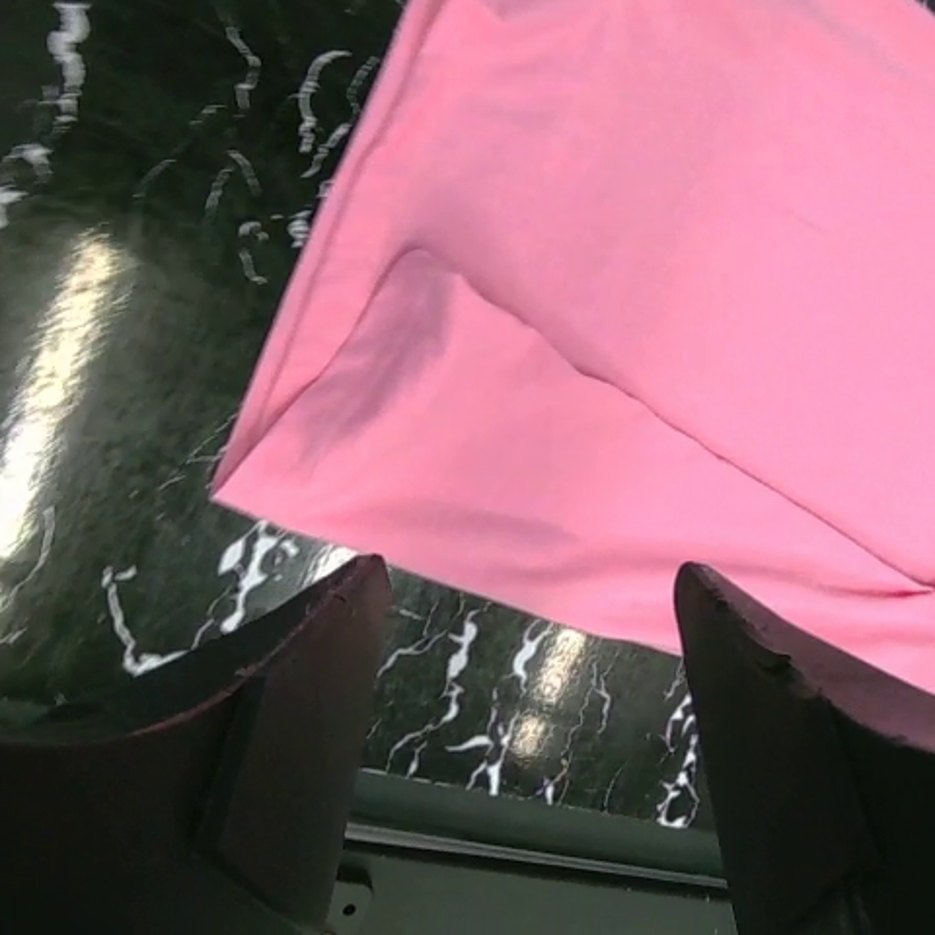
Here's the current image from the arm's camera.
### Left or right of the claw is the pink cloth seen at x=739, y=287? Return JSON.
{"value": "right"}

### How far off is the pink cloth from whoever took this picture in centimetres? No need to be exact. Return JSON.
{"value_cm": 37}

